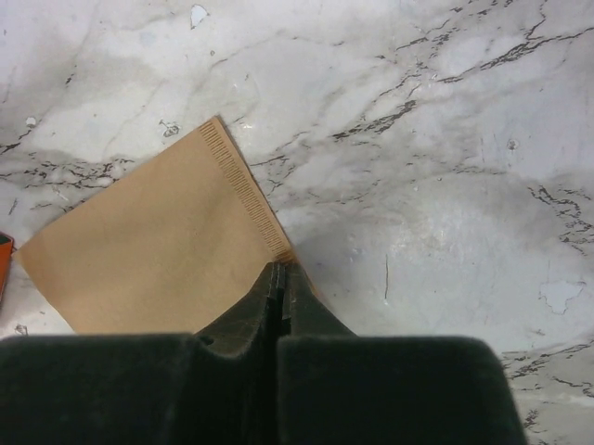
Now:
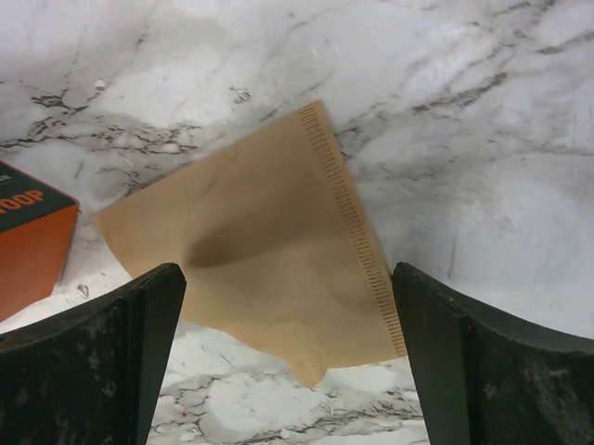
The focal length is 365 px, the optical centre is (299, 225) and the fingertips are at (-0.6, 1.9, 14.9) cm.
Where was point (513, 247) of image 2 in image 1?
[443, 265]
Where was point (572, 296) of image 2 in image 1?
[504, 309]
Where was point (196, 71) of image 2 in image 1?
[125, 107]
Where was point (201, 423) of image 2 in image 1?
out of view
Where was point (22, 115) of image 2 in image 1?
out of view
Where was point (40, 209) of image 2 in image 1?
out of view
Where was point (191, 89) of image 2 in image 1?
[121, 124]
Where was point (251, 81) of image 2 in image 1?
[178, 115]
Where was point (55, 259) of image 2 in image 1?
out of view
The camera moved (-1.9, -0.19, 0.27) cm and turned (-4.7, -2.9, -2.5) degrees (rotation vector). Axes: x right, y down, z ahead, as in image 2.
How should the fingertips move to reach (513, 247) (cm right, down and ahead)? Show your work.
Match in image 1: (443, 265)
Lens distortion: small
Without the rotation = (443, 265) rotated by (4.7, 2.9, 2.5) degrees = (463, 242)
Disparity in x = 463 − 513 = -50 px
Pixels from centre = 463 − 299 = 164 px
Depth = (focal length × move right − pixels from centre × move ahead) ÷ disparity = (365 × (-1.9) − 164 × 0.27) ÷ (-50) = (-693.5 − 44.28) ÷ (-50) = -737.78 ÷ (-50) = 14.8 cm
Right of the camera = (x − centre x) × depth ÷ focal length = (513 − 299) × 14.8 ÷ 365 = 8.7 cm
Down from the camera = (y − centre y) × depth ÷ focal length = (247 − 225) × 14.8 ÷ 365 = 0.9 cm
Offset = (right, down, depth) − fingertips = (8.7, 0.9, 14.8) − (-0.6, 1.9, 14.9) = (9.3, -1.0, -0.1) cm
Would the fingertips close on that exact spot? no
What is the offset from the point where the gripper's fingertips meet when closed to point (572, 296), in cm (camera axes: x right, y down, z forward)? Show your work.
Match in image 1: (504, 309)
Lens distortion: small
Without the rotation = (504, 309) rotated by (4.7, 2.9, 2.5) degrees = (522, 289)
Disparity in x = 522 − 572 = -50 px
Pixels from centre = 522 − 299 = 223 px
Depth = (focal length × move right − pixels from centre × move ahead) ÷ disparity = (365 × (-1.9) − 223 × 0.27) ÷ (-50) = (-693.5 − 60.21) ÷ (-50) = -753.71 ÷ (-50) = 15.1 cm
Right of the camera = (x − centre x) × depth ÷ focal length = (572 − 299) × 15.1 ÷ 365 = 11.3 cm
Down from the camera = (y − centre y) × depth ÷ focal length = (296 − 225) × 15.1 ÷ 365 = 2.9 cm
Offset = (right, down, depth) − fingertips = (11.3, 2.9, 15.1) − (-0.6, 1.9, 14.9) = (11.9, 1.0, 0.2) cm
Would the fingertips close on that exact spot? no
